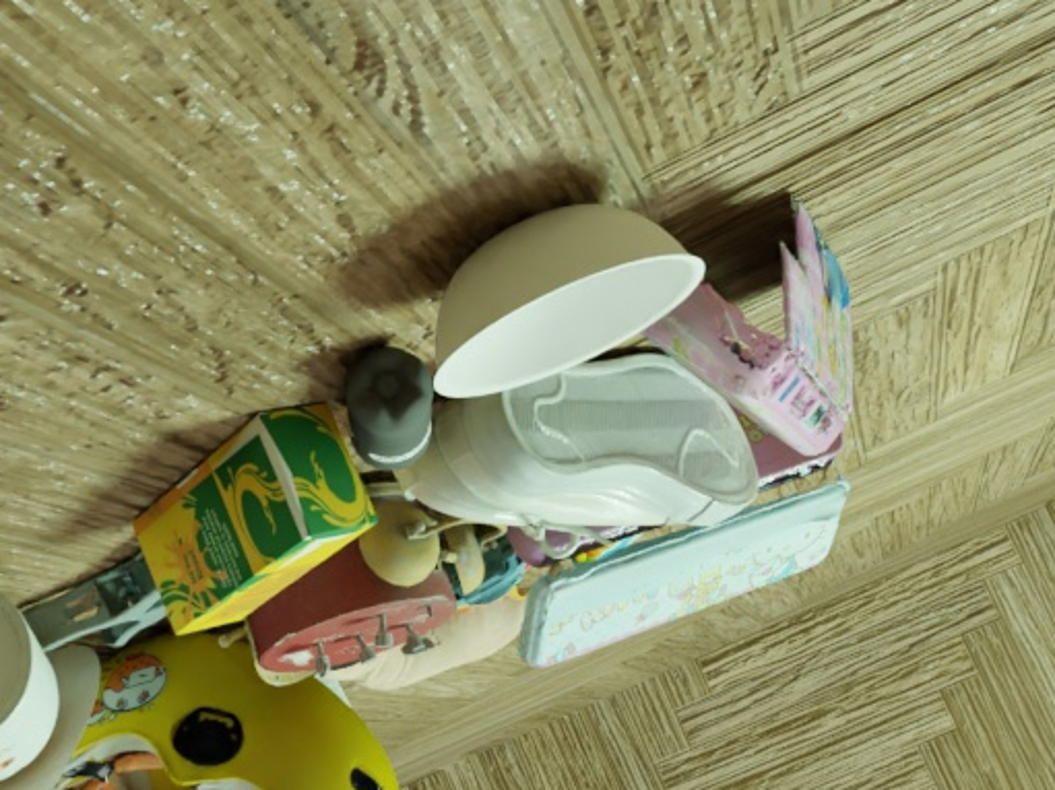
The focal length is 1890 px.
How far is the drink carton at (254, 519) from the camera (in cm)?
85.4
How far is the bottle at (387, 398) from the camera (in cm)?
82.3
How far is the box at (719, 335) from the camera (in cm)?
86.7
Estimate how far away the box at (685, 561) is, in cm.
106.2
